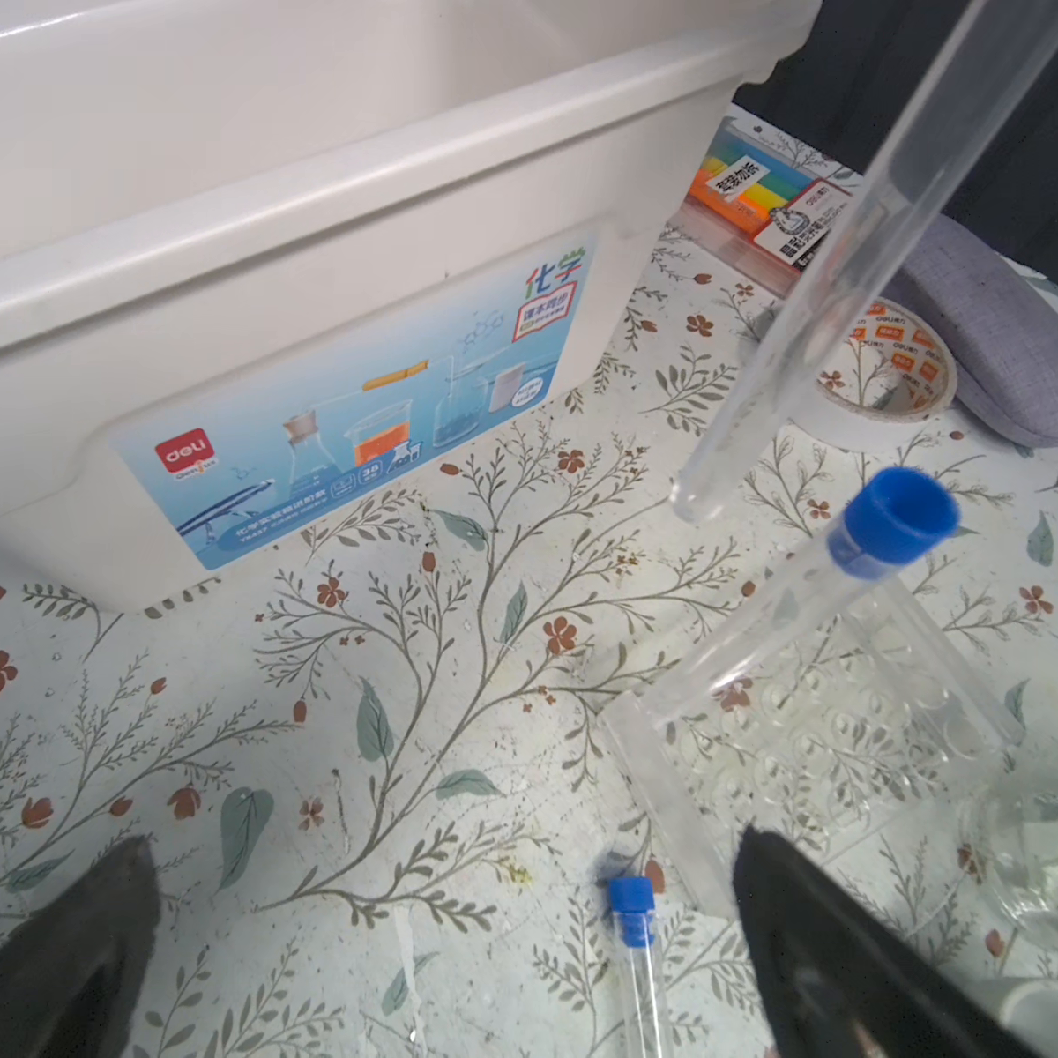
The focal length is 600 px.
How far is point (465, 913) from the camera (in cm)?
22.0
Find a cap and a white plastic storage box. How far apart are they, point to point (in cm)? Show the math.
Cap: at (902, 512), depth ≈ 11.2 cm
White plastic storage box: at (132, 270), depth ≈ 12.2 cm
Offset across the image ≈ 15.7 cm
Depth offset = 12.2 - 11.2 = 1.0 cm
Distance = √(offset across the image² + depth offset²) = √(15.7² + 1.0²) = 15.7 cm
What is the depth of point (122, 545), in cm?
21.1
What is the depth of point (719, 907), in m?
0.222
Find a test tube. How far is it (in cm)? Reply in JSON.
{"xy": [632, 890], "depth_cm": 21.3}
